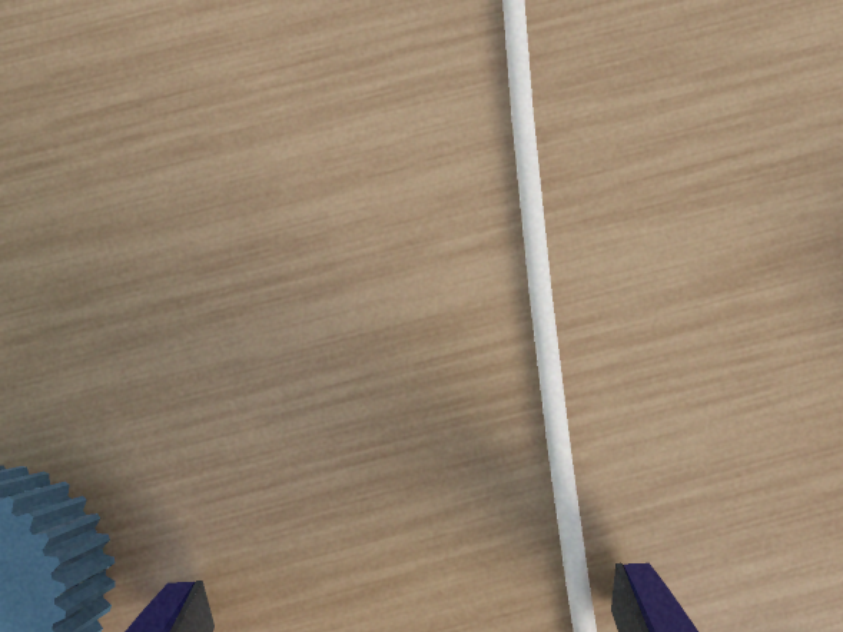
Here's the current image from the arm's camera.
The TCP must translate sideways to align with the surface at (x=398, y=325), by 3 mm to the left.
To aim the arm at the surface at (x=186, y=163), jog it 49 mm to the left and 81 mm up.
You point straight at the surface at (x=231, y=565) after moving 39 mm to the left and 3 mm up.
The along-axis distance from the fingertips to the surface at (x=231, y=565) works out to 6 mm.
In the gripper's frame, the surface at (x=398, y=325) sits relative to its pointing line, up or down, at 49 mm up.
